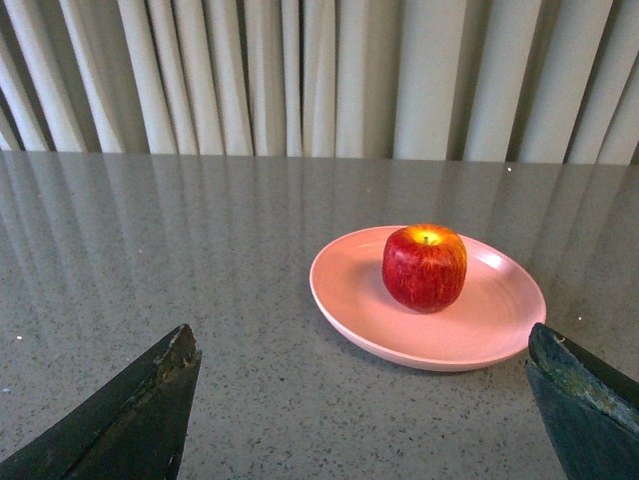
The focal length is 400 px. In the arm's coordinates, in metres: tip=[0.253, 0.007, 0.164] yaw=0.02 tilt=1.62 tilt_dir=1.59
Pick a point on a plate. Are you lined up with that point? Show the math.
Plate: at (349, 292)
Going straight down, the gripper lands: below the image
Offset right in the image ≈ 0.025 m
Offset up in the image ≈ 0.220 m
Image right, in the arm's axes = (cos(yaw), sin(yaw)) = (cos(0.02), sin(0.02)) = (1.000, 0.020)
Image up, in the arm's axes = (-sin(yaw), cos(yaw)) = (-0.020, 1.000)
Move = offset right · image right + offset up · image up = 0.025 · (1.000, 0.020) + 0.220 · (-0.020, 1.000) = (0.021, 0.221) m
New position = tip + move = (0.253, 0.007) + (0.021, 0.221) = (0.274, 0.228) m
Distance to move = √(0.021² + 0.221²) = 0.222 m
Lined up (within 0.02 m)? 0.222 ≥ 0.02, so no
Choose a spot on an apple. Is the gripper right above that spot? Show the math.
Apple: at (424, 268)
Going straight down, the gripper lands: below the image
Offset right in the image ≈ 0.076 m
Offset up in the image ≈ 0.179 m
Image right, in the arm's axes = (cos(yaw), sin(yaw)) = (cos(0.02), sin(0.02)) = (1.000, 0.020)
Image up, in the arm's axes = (-sin(yaw), cos(yaw)) = (-0.020, 1.000)
Move = offset right · image right + offset up · image up = 0.076 · (1.000, 0.020) + 0.179 · (-0.020, 1.000) = (0.072, 0.181) m
New position = tip + move = (0.253, 0.007) + (0.072, 0.181) = (0.325, 0.188) m
Distance to move = √(0.072² + 0.181²) = 0.195 m
Lined up (within 0.02 m)? 0.195 ≥ 0.02, so no
